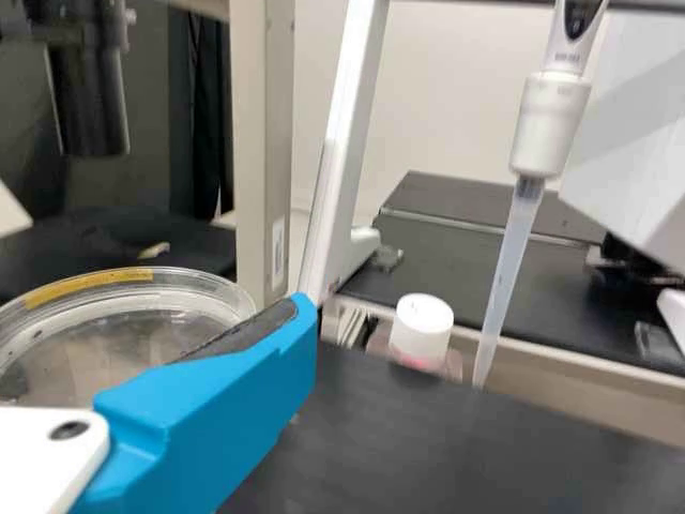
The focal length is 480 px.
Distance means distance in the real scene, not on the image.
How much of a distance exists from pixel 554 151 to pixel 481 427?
0.544 ft

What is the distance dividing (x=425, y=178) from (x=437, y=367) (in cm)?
56.6

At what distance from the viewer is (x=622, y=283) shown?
0.475 m

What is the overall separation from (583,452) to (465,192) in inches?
22.00

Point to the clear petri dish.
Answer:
(101, 348)

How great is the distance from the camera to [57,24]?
283mm

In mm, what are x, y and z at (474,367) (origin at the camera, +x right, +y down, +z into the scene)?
(94, 79, 342)

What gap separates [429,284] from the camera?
436 millimetres

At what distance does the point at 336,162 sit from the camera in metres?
0.334

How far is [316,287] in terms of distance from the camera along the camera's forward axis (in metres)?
0.353

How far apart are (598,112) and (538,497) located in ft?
1.416

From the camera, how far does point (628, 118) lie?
0.460 metres

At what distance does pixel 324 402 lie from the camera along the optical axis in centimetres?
27.3

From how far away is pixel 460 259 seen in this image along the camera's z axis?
50.3 centimetres

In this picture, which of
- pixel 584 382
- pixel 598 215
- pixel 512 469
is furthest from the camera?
pixel 598 215

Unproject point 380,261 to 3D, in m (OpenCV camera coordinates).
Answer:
(0.037, 0.005, 0.465)

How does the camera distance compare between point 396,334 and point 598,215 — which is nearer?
point 396,334

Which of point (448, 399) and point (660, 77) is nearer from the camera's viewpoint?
point (448, 399)
